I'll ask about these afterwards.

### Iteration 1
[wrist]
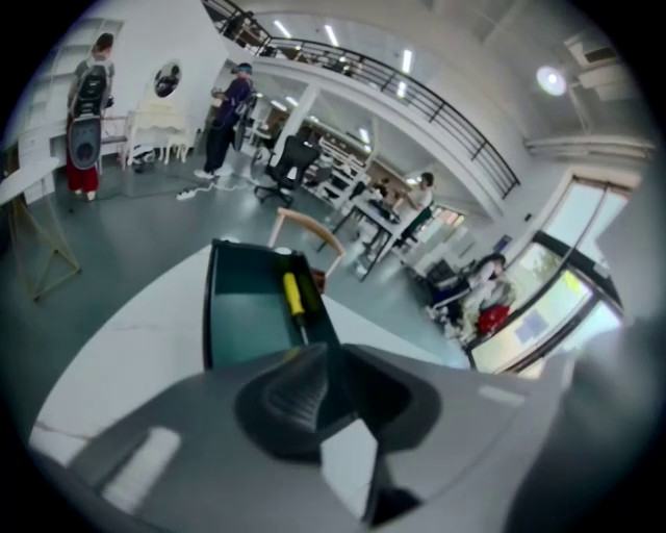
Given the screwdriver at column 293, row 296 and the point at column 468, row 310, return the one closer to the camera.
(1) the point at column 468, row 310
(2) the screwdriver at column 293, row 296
2

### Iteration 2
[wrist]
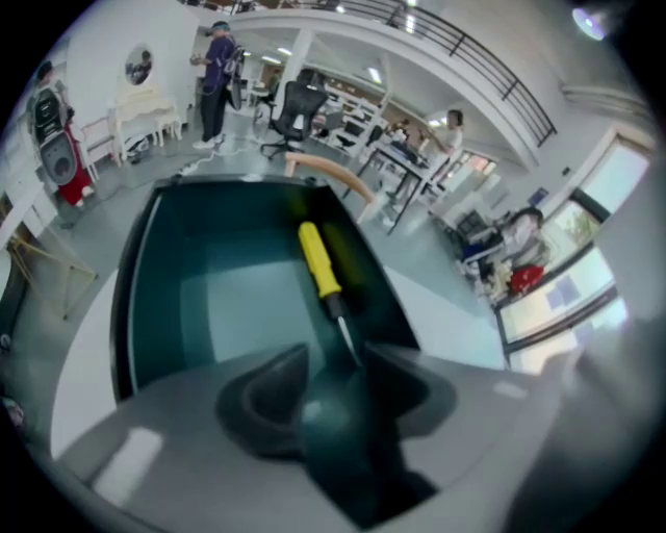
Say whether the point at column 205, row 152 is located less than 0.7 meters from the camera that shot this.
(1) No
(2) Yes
1

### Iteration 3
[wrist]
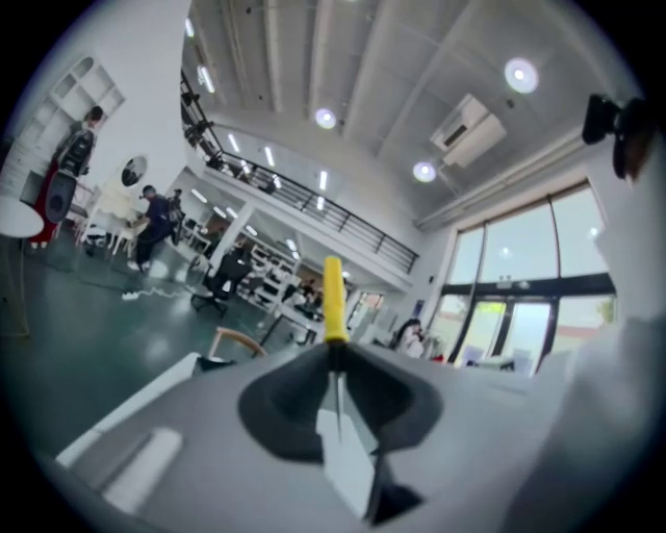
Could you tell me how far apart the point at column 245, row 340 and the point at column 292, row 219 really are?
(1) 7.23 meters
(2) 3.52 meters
2
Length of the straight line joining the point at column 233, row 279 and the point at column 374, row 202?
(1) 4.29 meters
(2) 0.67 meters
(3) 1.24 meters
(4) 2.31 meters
1
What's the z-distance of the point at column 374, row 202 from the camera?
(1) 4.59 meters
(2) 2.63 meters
1
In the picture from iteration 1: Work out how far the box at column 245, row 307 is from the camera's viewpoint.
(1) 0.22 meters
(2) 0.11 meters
1
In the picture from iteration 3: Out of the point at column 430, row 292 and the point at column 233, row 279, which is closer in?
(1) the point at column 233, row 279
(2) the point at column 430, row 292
1
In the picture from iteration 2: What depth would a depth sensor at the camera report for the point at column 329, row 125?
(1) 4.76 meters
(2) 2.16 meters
2
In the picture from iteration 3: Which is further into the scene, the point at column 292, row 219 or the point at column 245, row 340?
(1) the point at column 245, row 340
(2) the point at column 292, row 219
2
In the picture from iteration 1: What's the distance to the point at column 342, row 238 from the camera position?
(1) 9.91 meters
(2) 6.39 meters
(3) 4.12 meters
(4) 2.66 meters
4
